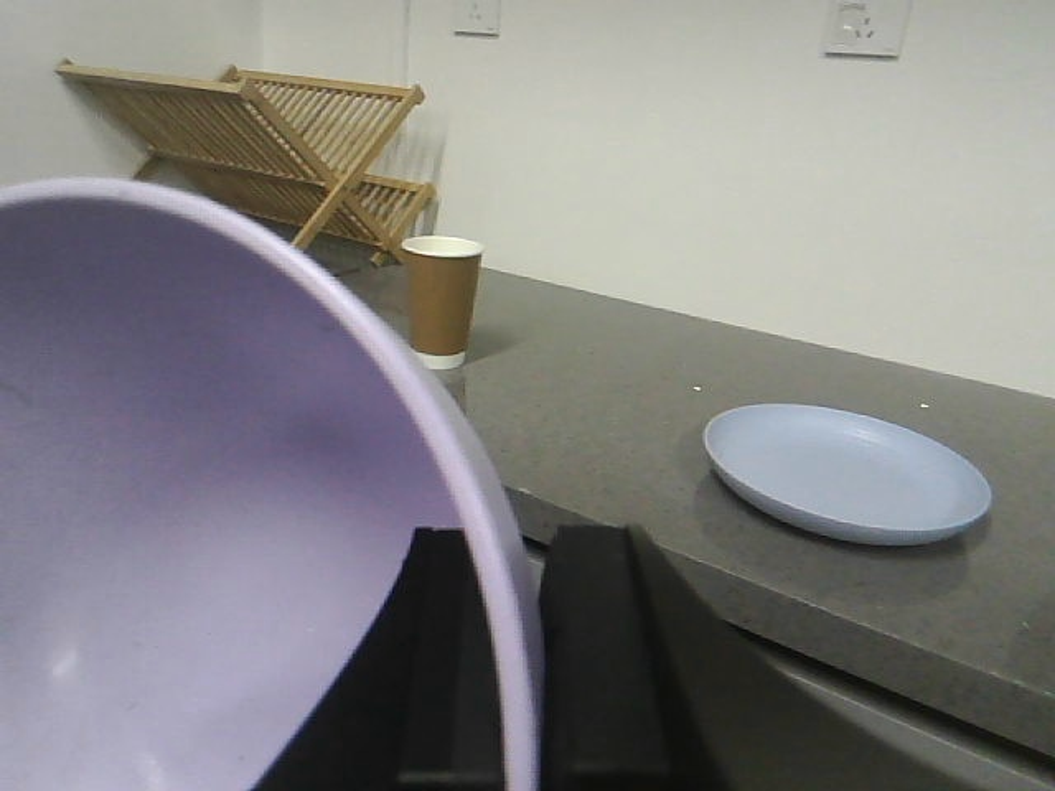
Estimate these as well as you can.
### Splitting the image down the middle and listing items per half, on which half's list, left or right, does the plate at 836,473 appear?
Right.

### To get the plate at 836,473 more centred, should the arm rotate the camera a bit right?
Yes.

